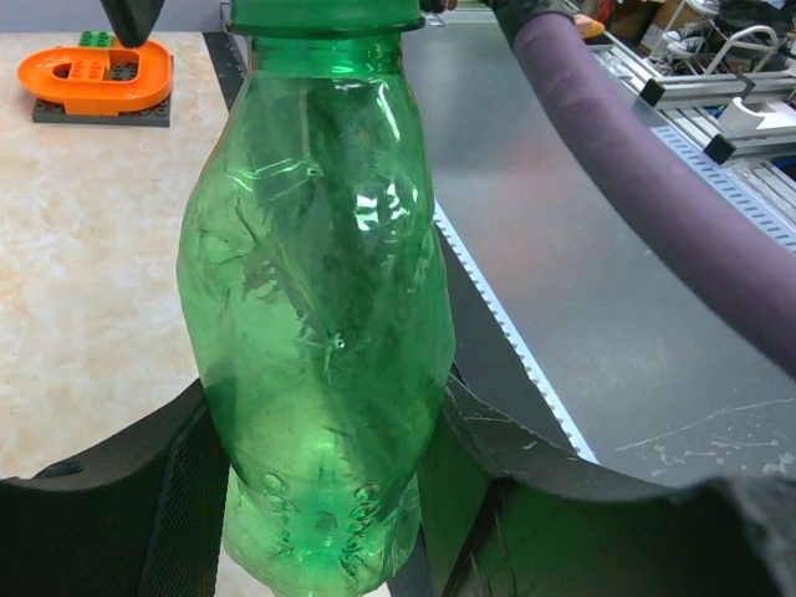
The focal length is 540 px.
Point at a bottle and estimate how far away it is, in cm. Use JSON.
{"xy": [312, 274], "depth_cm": 9.2}
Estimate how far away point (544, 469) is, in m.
0.08
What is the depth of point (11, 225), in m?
0.43
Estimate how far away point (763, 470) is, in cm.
37.6
